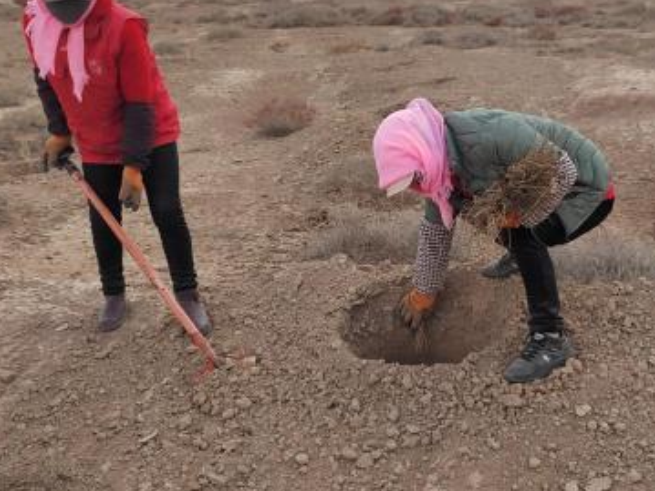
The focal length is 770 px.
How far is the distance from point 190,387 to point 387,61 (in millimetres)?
11562

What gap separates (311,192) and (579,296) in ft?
13.7

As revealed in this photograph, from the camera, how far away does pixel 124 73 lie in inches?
128

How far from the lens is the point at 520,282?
3.40m

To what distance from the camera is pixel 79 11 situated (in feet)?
10.2

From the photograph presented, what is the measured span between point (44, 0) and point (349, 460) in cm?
209

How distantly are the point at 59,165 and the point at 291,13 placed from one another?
22487mm

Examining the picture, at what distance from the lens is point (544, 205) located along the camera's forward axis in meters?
2.75

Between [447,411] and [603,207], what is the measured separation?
1021 mm

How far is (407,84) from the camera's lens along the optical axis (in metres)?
11.6

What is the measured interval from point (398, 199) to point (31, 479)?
428 centimetres

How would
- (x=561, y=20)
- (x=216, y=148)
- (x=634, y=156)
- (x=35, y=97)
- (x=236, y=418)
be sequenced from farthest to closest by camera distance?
(x=561, y=20) > (x=35, y=97) > (x=216, y=148) > (x=634, y=156) > (x=236, y=418)

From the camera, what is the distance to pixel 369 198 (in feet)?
22.5

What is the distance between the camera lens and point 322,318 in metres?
3.55

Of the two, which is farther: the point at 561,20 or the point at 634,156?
the point at 561,20

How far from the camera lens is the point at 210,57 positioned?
1700 centimetres

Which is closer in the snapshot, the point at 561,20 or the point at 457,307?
the point at 457,307

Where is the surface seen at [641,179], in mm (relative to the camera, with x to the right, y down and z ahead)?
(2962, -619, 7150)

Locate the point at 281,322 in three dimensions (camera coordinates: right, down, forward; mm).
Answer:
(-210, 363, 3641)

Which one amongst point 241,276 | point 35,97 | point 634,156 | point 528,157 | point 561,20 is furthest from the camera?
point 561,20

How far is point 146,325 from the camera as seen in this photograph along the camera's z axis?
12.6ft

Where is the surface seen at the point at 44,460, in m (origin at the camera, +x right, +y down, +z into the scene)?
(-1.17, 0.90, 3.27)

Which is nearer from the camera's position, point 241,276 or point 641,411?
point 641,411
